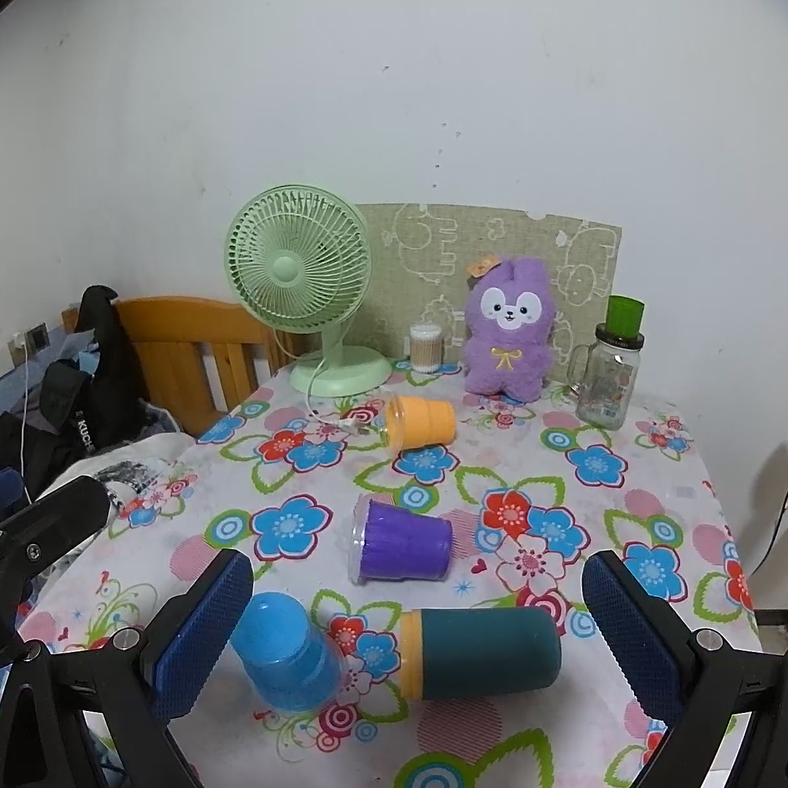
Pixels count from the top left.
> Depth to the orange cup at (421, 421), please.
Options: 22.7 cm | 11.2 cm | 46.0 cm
46.0 cm
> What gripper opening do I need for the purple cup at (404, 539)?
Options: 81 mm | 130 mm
81 mm
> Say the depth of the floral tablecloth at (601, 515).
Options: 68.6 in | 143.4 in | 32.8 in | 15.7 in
15.7 in
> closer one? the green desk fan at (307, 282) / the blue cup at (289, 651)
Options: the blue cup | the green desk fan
the blue cup
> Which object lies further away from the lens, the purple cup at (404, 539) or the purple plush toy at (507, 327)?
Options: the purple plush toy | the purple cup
the purple plush toy
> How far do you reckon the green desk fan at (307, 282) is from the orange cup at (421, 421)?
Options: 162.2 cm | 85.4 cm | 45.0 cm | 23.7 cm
23.7 cm
